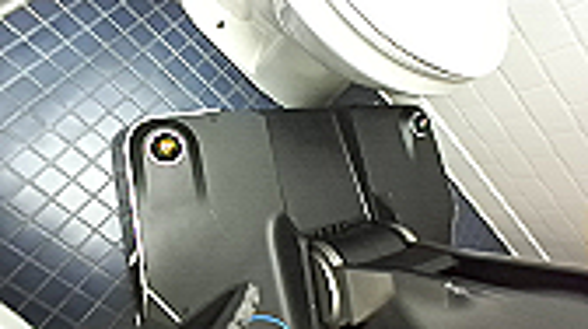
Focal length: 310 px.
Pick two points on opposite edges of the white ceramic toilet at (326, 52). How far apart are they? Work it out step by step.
Actual size ≈ 61.3 cm
Edges: (225, 52), (505, 52)
Size in pixels = 505 − 225 = 280 px
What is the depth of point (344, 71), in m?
0.540
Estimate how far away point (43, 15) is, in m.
0.649
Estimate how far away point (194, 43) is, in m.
0.783
